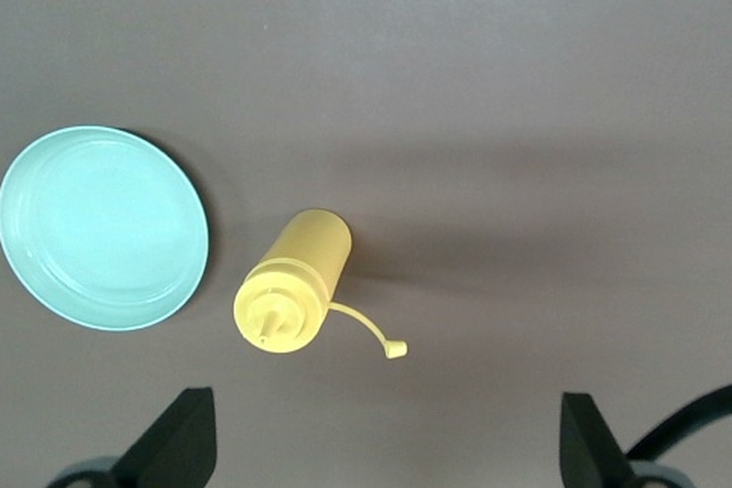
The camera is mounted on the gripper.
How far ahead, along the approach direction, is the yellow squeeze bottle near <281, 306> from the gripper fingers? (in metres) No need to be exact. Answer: 0.23 m
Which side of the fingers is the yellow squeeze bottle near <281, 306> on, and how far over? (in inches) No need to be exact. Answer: left 3 in
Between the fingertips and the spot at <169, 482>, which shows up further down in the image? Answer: the spot at <169, 482>
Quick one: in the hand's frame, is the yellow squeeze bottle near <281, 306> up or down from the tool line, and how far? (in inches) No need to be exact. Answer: down 2 in
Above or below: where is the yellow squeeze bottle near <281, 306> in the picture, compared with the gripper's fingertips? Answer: above
